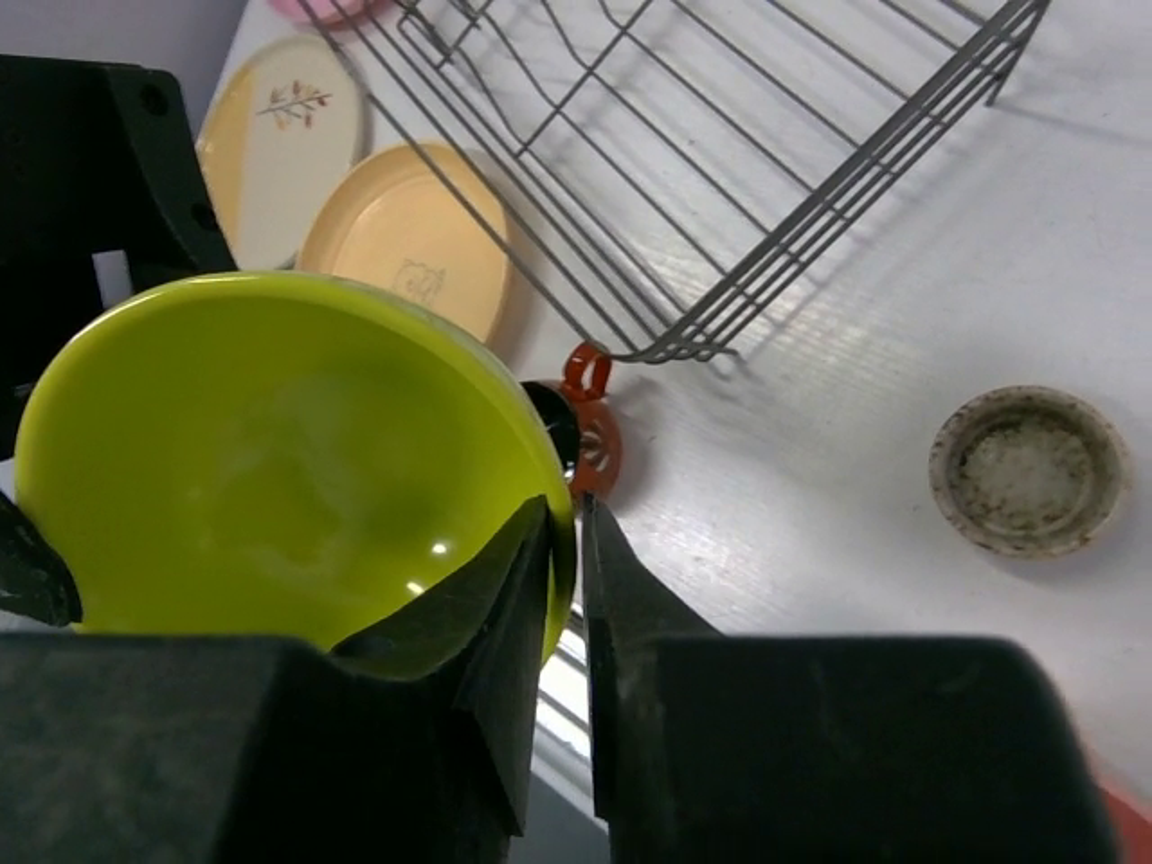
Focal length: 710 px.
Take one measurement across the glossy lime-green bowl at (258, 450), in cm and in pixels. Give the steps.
Real size ≈ 10.6 cm
Edge pixels: (16, 458), (558, 462)
Size in the image = √((558 - 16)² + (462 - 458)²) = 542 px
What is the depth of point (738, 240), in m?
0.403
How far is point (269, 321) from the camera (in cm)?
14.5
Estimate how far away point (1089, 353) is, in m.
0.319
